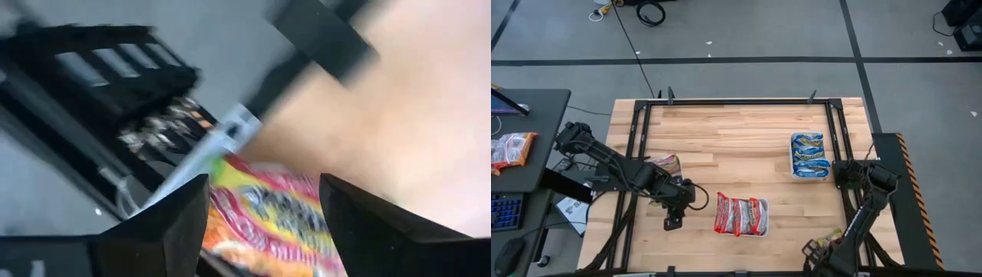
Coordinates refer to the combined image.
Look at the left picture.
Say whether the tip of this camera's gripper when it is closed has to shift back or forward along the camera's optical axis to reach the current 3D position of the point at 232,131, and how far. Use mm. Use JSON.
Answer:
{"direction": "forward", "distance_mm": 52}

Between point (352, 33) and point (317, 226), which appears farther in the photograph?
point (317, 226)

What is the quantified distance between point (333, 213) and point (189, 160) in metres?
0.100

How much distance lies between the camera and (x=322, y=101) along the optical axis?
0.500ft

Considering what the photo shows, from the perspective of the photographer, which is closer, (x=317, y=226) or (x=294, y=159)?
(x=317, y=226)

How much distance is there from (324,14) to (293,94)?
0.048 metres

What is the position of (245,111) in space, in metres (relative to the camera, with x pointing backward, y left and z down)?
(-0.162, -0.001, -0.019)

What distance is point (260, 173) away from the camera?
0.143 m

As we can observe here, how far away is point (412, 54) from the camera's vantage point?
0.129 metres

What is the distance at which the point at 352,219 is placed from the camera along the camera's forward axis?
0.258 feet

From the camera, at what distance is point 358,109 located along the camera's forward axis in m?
0.149

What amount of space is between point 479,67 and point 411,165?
6.2 centimetres

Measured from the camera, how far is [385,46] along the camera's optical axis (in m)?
0.131

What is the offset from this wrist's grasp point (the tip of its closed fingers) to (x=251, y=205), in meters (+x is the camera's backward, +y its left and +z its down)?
(-0.039, 0.006, 0.020)

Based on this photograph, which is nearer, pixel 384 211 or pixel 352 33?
pixel 384 211

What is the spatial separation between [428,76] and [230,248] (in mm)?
157

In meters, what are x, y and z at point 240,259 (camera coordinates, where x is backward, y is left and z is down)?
(-0.172, 0.002, 0.082)

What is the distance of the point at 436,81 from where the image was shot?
13.2 centimetres

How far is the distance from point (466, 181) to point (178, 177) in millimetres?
178

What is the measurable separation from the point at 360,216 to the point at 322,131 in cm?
9.3

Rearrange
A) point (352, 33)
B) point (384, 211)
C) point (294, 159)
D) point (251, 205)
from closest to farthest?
point (384, 211), point (352, 33), point (251, 205), point (294, 159)

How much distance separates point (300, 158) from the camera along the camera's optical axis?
173 mm

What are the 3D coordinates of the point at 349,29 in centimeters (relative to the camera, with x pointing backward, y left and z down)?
(-12.7, -5.5, -5.7)

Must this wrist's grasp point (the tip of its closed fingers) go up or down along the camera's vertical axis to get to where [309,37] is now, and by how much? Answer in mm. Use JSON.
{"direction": "up", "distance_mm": 74}

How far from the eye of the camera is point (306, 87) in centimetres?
15.2

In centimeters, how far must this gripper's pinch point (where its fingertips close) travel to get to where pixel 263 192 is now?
3.6

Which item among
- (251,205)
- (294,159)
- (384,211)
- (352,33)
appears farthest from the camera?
(294,159)
